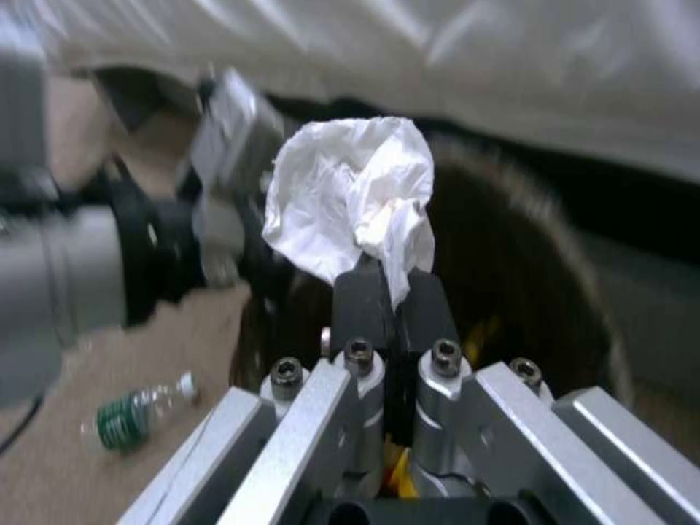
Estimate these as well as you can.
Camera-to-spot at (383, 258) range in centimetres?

12.9

